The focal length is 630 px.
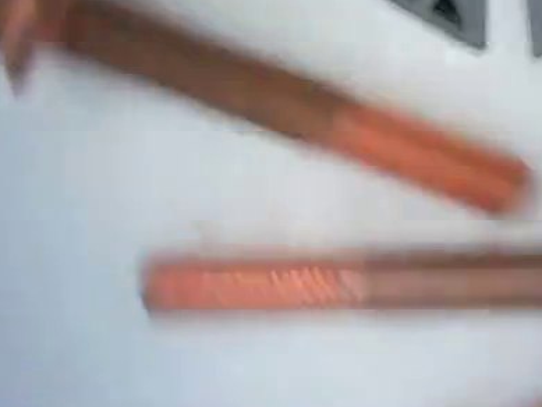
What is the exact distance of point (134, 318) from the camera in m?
0.209

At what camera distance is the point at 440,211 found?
0.672ft

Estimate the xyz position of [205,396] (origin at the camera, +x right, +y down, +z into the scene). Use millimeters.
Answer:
(-20, 60, 200)

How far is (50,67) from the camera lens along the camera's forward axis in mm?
238

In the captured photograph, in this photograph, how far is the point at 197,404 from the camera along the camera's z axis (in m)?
0.199

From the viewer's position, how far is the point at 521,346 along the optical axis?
190mm

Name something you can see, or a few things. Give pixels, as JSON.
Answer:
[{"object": "bolts", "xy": [240, 91]}]

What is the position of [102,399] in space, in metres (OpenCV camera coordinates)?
(-0.052, 0.060, 0.202)

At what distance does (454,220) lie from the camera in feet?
0.667

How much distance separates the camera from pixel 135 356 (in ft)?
0.674

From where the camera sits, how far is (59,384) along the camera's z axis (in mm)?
205
